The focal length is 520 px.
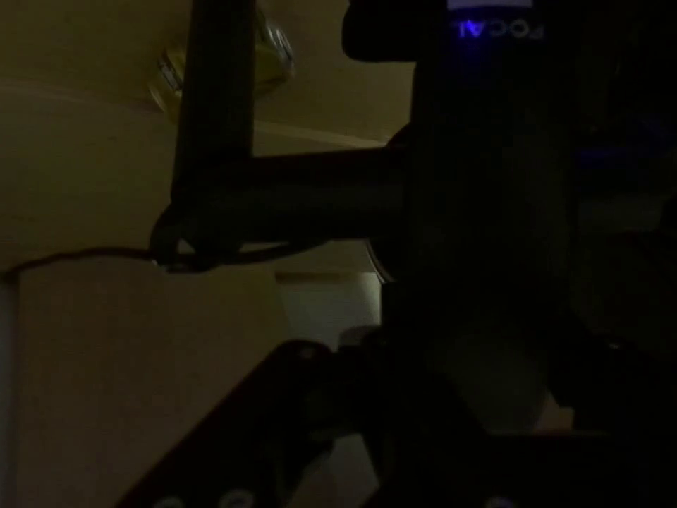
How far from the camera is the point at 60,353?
1.877ft

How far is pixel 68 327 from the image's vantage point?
591 millimetres

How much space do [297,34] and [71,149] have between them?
246 mm

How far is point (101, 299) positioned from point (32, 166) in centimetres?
16.6

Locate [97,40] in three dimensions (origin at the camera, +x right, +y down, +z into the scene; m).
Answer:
(-0.199, -0.178, 0.450)

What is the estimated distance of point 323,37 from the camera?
1.617ft

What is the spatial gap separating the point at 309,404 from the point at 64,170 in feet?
1.697

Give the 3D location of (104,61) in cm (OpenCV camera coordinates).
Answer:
(-20.0, -16.7, 46.6)

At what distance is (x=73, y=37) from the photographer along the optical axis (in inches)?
17.51

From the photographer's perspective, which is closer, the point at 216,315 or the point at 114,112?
the point at 114,112

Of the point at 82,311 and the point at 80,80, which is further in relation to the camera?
the point at 82,311

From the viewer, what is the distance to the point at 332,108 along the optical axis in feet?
1.847

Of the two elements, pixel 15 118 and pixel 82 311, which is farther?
pixel 82 311

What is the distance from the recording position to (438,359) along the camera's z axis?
136 mm

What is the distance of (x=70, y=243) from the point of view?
0.619 m

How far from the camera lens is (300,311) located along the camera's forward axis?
0.724 metres

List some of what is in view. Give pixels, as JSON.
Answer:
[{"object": "headphones", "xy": [491, 106]}]

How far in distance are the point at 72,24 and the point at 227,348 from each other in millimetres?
368
